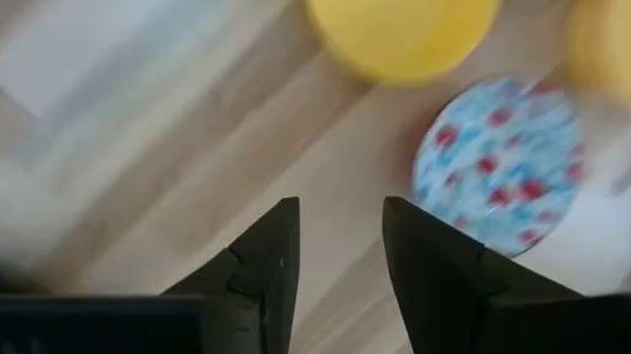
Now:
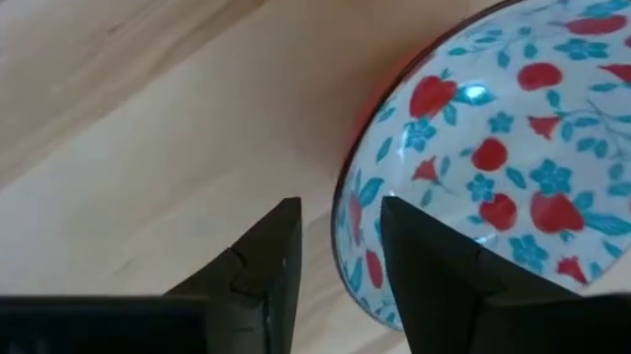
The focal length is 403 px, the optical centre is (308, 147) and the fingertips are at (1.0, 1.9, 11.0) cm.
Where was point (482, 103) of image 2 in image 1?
[476, 135]
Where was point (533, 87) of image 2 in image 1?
[499, 123]
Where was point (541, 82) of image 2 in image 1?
[502, 119]
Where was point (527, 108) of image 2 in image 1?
[502, 137]
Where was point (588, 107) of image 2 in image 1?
[530, 128]
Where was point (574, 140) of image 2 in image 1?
[530, 146]
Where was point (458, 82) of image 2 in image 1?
[459, 131]
